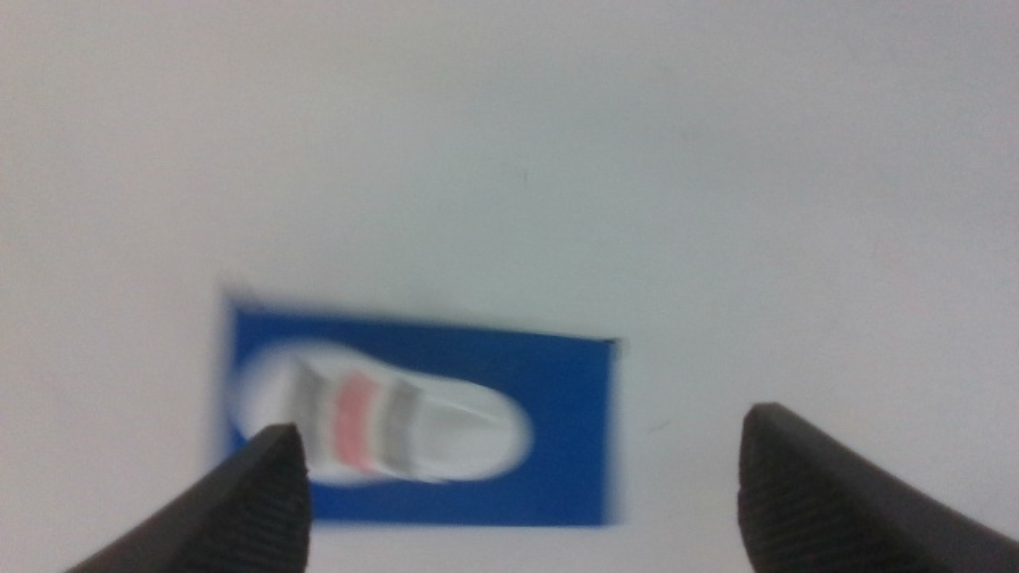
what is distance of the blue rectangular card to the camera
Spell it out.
three hundred fifty-four millimetres
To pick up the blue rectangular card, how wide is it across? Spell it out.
one hundred millimetres
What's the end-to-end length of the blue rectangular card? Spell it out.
one hundred ninety-seven millimetres
